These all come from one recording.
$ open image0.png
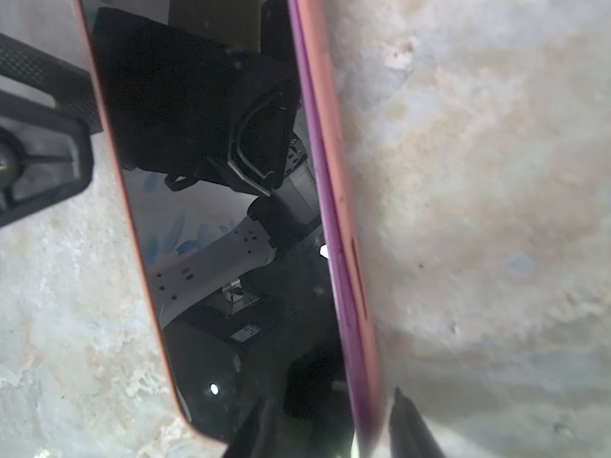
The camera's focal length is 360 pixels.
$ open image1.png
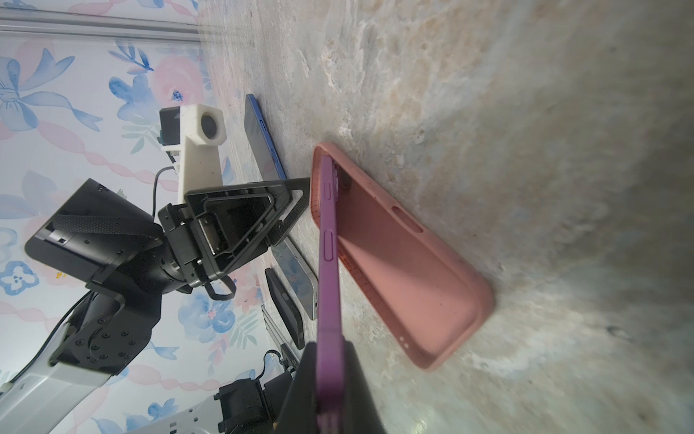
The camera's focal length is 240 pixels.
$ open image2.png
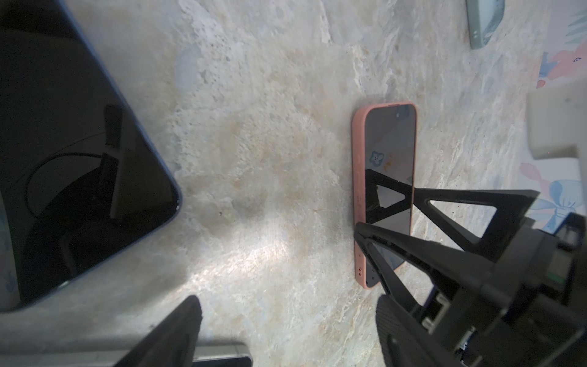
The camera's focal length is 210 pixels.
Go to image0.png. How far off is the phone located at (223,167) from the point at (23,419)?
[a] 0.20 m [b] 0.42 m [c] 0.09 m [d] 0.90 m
a
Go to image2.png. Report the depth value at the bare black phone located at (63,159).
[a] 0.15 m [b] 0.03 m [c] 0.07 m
c
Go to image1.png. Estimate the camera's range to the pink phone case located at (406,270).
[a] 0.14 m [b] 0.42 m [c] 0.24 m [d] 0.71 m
a
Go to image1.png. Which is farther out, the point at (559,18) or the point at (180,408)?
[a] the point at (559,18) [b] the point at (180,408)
b
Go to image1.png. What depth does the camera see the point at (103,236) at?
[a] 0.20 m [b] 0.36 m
a
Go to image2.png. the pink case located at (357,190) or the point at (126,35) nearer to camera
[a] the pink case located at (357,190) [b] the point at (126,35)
b
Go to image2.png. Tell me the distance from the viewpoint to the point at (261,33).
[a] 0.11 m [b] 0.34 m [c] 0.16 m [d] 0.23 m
a
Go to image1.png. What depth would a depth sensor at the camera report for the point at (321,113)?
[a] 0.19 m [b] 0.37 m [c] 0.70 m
a
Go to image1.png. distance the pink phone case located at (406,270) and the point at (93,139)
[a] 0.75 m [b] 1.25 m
a
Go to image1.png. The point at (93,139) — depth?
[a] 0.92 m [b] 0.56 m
b
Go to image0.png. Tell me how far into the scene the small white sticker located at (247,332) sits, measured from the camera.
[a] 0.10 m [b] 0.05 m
a
